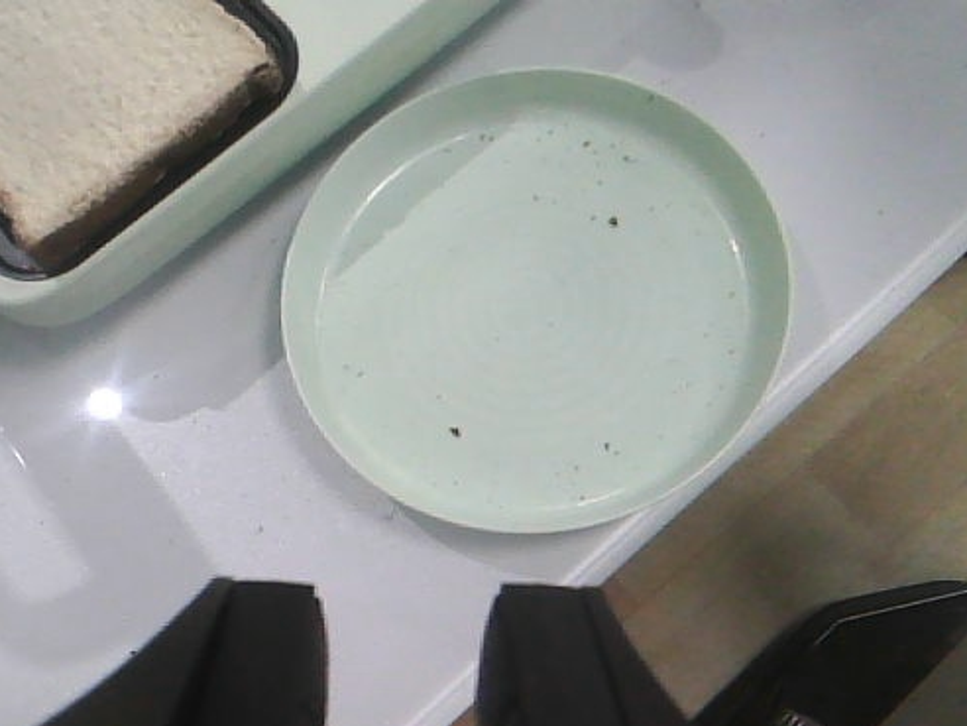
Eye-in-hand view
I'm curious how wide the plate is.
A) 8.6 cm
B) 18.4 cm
B
